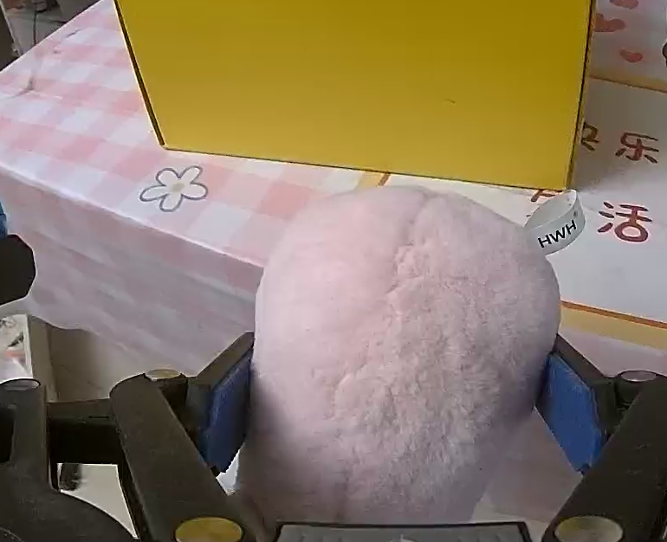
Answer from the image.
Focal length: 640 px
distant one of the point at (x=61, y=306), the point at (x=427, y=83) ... the point at (x=61, y=306)
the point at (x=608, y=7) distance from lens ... 45.8 cm
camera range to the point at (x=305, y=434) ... 11.3 cm
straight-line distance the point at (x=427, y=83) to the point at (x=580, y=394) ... 22.4 cm
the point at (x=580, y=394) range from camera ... 10.5 cm
